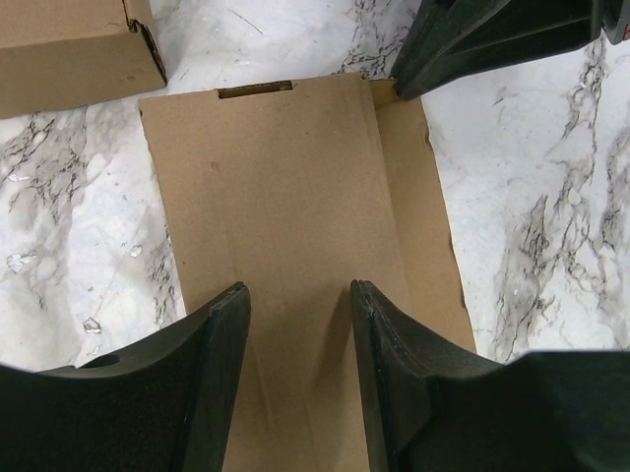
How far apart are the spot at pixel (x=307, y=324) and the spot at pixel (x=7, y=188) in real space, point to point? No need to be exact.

16 centimetres

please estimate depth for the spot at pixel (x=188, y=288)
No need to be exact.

14 centimetres

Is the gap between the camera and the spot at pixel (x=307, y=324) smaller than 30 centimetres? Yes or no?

Yes

